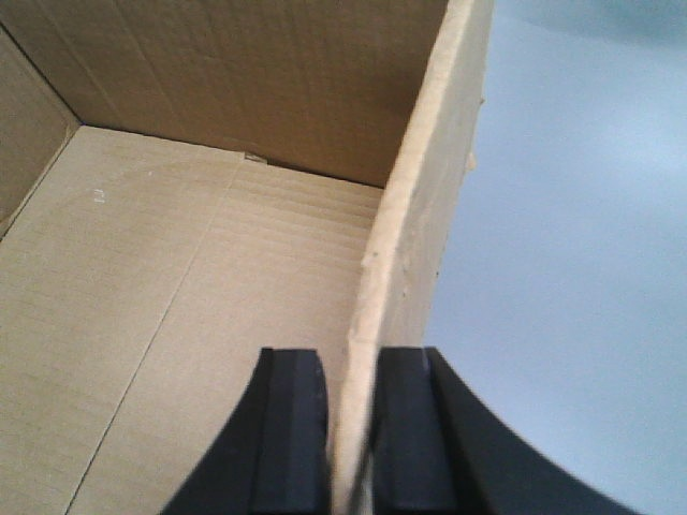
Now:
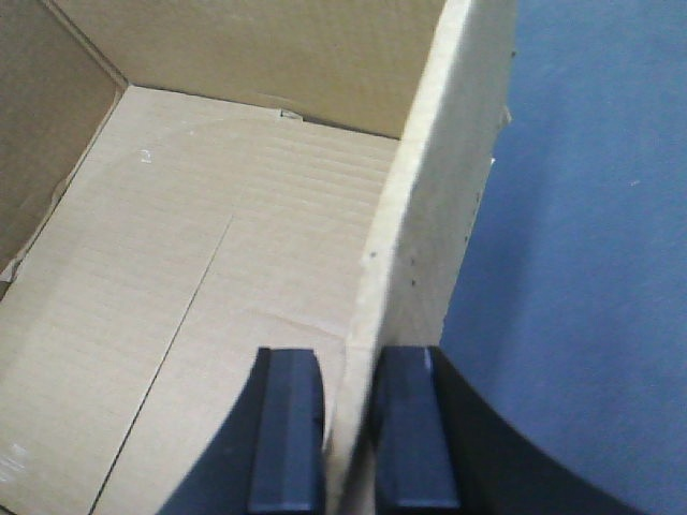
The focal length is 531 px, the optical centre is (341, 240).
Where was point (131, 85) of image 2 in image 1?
[83, 124]
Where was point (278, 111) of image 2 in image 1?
[242, 154]
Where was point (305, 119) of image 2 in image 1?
[269, 163]
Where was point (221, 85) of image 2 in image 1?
[184, 125]
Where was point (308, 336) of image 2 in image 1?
hidden
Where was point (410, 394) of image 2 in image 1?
on the gripper
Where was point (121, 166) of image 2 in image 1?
[70, 206]
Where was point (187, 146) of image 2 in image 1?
[144, 186]
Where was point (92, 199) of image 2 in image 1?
[36, 239]
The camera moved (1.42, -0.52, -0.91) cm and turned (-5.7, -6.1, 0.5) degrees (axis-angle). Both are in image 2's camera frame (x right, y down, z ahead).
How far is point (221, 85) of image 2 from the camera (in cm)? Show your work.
In image 1: (184, 125)
Lens distortion: small
Without the rotation = (184, 125) rotated by (5.7, 6.1, -0.5) degrees = (239, 73)
Disparity in x = 239 - 221 = 18 px
Pixels from centre = 239 - 341 = -102 px
Depth = (focal length · move right - pixels from centre · move ahead) / disparity = (531 · 1.42 - (-102) · (-0.91)) / 18 = (754.02 - 92.82) / 18 = 661.2 / 18 = 36.7 cm
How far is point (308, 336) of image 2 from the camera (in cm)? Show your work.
In image 1: hidden, so can't triangulate
Estimated depth ≈ 29.1 cm
